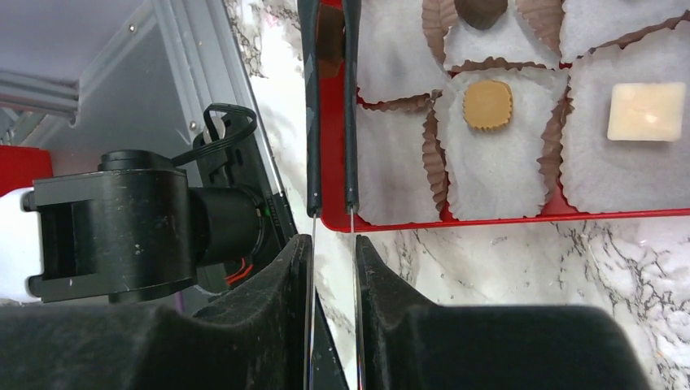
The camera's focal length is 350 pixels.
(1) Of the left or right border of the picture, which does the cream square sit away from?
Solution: left
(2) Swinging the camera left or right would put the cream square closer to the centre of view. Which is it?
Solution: right
